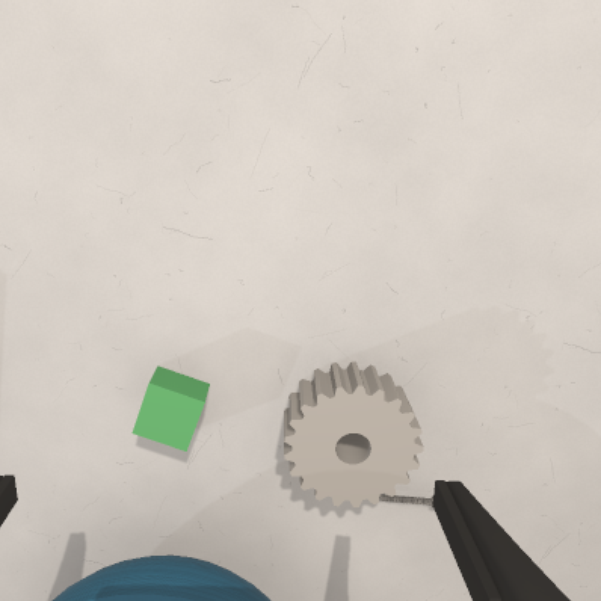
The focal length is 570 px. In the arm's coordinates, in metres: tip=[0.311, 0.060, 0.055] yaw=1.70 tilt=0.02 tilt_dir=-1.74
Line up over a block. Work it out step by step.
Block: at (171, 408)
Where the gripper would land: (246, 347)
Error right in the image ~ -0.028 m
Error up in the image ~ -0.019 m
Image right, in the arm's axes = (cos(yaw), sin(yaw)) = (cos(1.70), sin(1.70)) = (-0.129, 0.992)
Image up, in the arm's axes = (-sin(yaw), cos(yaw)) = (-0.992, -0.129)
Move = error right * image right + error up * image up = -0.028 * (-0.129, 0.992) + (-0.019) * (-0.992, -0.129) = (0.022, -0.025) m
New position = tip + move = (0.311, 0.060) + (0.022, -0.025) = (0.333, 0.035) m
Distance to move = sqrt(0.022**2 + (-0.025)**2) = 0.033 m
Lined up to begin with (within 0.02 m)? 0.033 >= 0.02, so no
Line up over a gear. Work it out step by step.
Gear: at (354, 455)
Where the gripper would land: (246, 347)
Error right in the image ~ 0.042 m
Error up in the image ~ -0.037 m
Image right, in the arm's axes = (cos(yaw), sin(yaw)) = (cos(1.70), sin(1.70)) = (-0.129, 0.992)
Image up, in the arm's axes = (-sin(yaw), cos(yaw)) = (-0.992, -0.129)
Move = error right * image right + error up * image up = 0.042 * (-0.129, 0.992) + (-0.037) * (-0.992, -0.129) = (0.031, 0.046) m
New position = tip + move = (0.311, 0.060) + (0.031, 0.046) = (0.342, 0.106) m
Distance to move = sqrt(0.031**2 + 0.046**2) = 0.055 m
Lined up to begin with (within 0.02 m)? 0.055 >= 0.02, so no
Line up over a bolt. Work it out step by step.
Bolt: at (406, 500)
Where the gripper would land: (246, 347)
Error right in the image ~ 0.067 m
Error up in the image ~ -0.065 m
Image right, in the arm's axes = (cos(yaw), sin(yaw)) = (cos(1.70), sin(1.70)) = (-0.129, 0.992)
Image up, in the arm's axes = (-sin(yaw), cos(yaw)) = (-0.992, -0.129)
Move = error right * image right + error up * image up = 0.067 * (-0.129, 0.992) + (-0.065) * (-0.992, -0.129) = (0.056, 0.075) m
New position = tip + move = (0.311, 0.060) + (0.056, 0.075) = (0.367, 0.135) m
Distance to move = sqrt(0.056**2 + 0.075**2) = 0.094 m
Lined up to begin with (within 0.02 m)? 0.094 >= 0.02, so no
